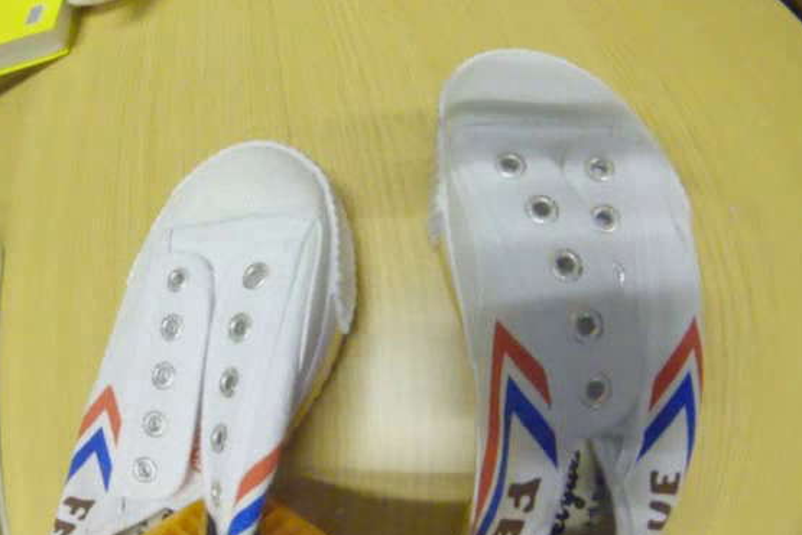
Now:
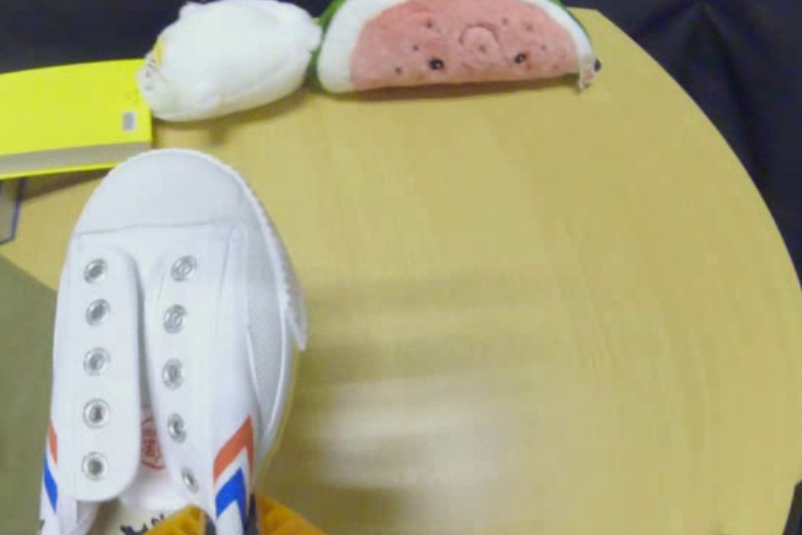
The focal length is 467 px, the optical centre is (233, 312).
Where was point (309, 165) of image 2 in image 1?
[243, 21]
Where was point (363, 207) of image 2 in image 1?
[310, 62]
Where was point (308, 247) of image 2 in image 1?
[223, 127]
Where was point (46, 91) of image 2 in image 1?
out of view
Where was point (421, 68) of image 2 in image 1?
out of view
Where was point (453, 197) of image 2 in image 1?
[456, 39]
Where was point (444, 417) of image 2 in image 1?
[411, 420]
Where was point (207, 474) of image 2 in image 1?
moved
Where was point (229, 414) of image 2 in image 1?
moved
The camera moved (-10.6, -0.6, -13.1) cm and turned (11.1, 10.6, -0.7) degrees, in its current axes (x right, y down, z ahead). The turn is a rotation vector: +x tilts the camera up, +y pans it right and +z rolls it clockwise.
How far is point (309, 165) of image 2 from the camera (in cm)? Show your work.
In image 1: (243, 21)
Lens distortion: too large to triangulate
Depth by eye ≈ 39.5 cm
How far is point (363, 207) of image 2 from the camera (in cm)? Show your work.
In image 1: (310, 62)
Lens distortion: too large to triangulate
Depth by eye ≈ 36.4 cm
